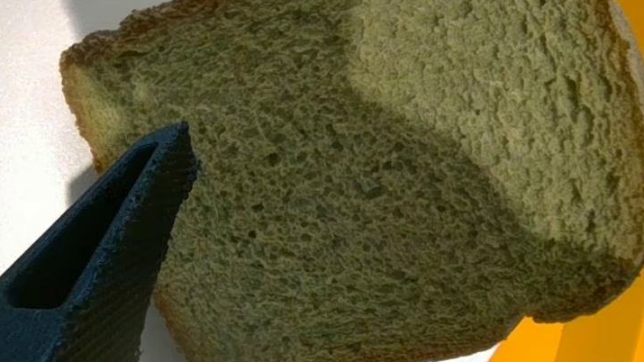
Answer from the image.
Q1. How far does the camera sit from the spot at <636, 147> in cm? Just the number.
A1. 10.0

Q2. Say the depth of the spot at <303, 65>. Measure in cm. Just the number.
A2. 12.0

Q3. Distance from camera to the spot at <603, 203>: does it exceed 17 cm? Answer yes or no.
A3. no

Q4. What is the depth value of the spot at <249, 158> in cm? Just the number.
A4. 13.1

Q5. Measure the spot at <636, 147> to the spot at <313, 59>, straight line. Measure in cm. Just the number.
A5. 6.3

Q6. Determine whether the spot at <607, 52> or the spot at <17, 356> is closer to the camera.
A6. spot at <17, 356>

